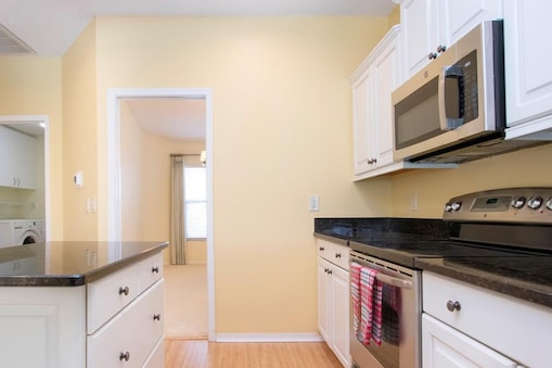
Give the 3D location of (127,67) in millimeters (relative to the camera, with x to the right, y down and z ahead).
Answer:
(-1254, -974, 2808)

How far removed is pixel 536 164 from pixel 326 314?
1606 millimetres

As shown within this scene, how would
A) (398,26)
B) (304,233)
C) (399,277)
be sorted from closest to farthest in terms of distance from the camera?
(399,277)
(398,26)
(304,233)

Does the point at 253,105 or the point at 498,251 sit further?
the point at 253,105

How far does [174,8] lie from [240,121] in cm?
104

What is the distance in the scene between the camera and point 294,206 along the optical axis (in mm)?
2757

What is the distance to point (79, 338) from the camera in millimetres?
930

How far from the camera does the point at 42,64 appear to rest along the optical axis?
336 cm

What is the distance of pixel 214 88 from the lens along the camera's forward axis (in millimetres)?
2809

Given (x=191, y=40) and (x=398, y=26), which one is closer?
(x=398, y=26)

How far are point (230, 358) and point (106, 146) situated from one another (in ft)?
6.57

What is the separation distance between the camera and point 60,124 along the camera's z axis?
3.31 m

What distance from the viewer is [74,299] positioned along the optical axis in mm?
935

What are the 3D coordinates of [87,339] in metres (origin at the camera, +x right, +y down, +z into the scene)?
(-0.56, 0.46, 0.95)

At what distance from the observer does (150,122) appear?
527 cm

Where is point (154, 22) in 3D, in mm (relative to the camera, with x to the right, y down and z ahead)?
(-1026, -1359, 2829)

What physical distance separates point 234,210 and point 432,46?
1819 millimetres

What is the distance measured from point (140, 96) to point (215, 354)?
7.17 ft

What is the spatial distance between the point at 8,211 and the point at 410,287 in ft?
20.1

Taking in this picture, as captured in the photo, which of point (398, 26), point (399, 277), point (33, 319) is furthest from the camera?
point (398, 26)

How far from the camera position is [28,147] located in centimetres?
525

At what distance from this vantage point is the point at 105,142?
2.79 metres

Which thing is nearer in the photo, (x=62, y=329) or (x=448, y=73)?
(x=62, y=329)
